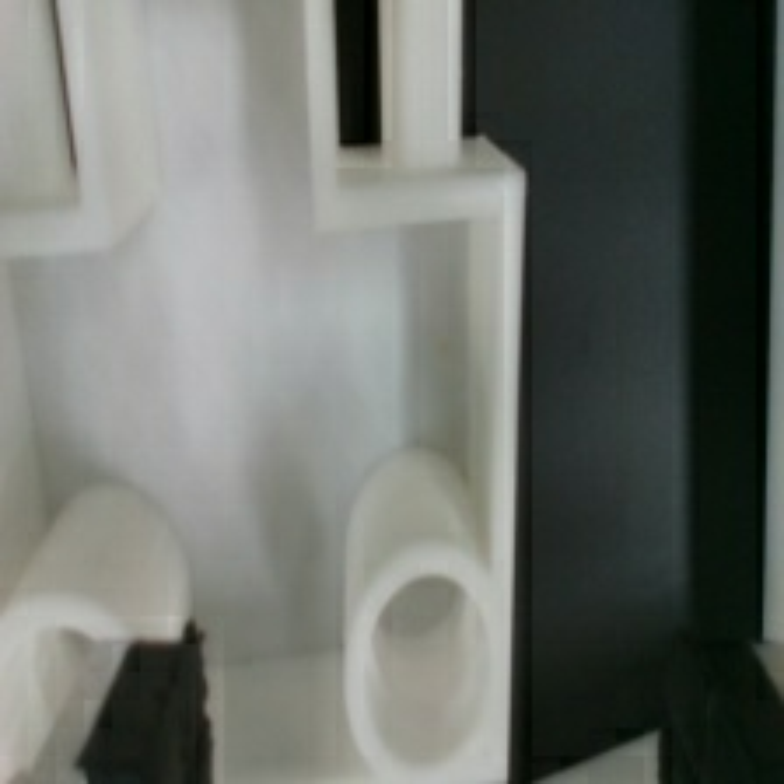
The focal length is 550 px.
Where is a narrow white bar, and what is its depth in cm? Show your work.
Position in the image: (421, 40)
Opposite edges: (383, 84), (460, 84)
Apparent size = 460 - 383 = 77 px
Physical size ≈ 1.4 cm
Distance from the camera = focal length × physical size / apparent size = 550 × 1.4 / 77 = 10.0 cm
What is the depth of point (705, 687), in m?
0.073
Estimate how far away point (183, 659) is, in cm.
7.6
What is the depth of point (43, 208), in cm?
8.8
